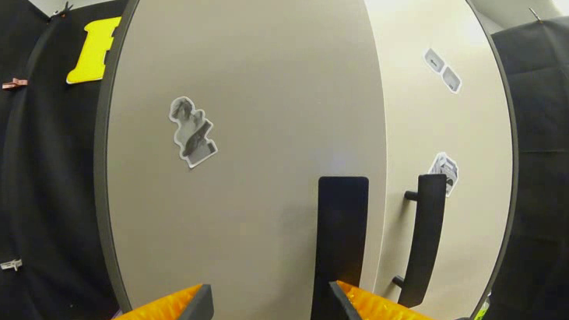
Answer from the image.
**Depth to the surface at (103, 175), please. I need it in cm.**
As far as I can tell, the surface at (103, 175) is 20.5 cm from the camera.

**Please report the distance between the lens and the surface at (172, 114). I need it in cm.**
The distance from the camera to the surface at (172, 114) is 19.7 cm.

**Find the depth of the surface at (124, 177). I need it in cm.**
Looking through the camera, the surface at (124, 177) is about 20.2 cm away.

